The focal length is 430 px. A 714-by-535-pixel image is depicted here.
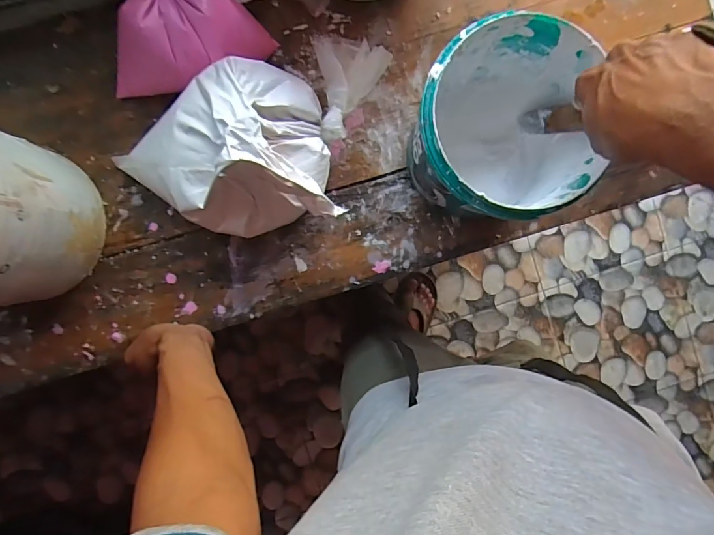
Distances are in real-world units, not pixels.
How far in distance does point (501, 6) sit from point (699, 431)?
1.472 m

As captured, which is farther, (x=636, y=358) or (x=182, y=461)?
(x=636, y=358)

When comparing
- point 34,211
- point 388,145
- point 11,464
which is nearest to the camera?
point 34,211

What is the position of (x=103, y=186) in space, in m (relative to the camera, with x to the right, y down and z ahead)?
(-0.293, -0.094, 0.496)

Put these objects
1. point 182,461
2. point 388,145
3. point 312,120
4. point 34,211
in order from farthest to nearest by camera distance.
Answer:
point 388,145 > point 312,120 > point 34,211 > point 182,461

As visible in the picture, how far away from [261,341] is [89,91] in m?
0.851

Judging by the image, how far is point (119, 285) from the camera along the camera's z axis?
0.500 meters

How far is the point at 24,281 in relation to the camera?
15.80 inches

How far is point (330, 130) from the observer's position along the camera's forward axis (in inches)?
18.35

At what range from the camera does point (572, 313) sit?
1.299 meters

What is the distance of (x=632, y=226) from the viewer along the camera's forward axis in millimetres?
1294

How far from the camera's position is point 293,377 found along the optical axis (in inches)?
49.37

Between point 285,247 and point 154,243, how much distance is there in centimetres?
15.3

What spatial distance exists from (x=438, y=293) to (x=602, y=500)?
104.4 cm

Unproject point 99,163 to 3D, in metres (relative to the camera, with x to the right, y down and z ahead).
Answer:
(-0.296, -0.119, 0.493)

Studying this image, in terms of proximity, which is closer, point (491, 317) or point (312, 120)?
point (312, 120)

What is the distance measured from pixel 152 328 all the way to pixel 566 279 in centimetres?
118.9

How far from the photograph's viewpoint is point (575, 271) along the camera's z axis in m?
1.296

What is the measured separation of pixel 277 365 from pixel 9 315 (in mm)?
798

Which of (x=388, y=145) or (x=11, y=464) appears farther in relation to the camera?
(x=11, y=464)

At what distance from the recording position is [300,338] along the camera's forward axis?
1257 millimetres

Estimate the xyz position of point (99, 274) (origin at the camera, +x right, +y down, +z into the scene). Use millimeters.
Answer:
(-301, 8, 501)

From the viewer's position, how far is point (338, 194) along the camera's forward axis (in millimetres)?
509
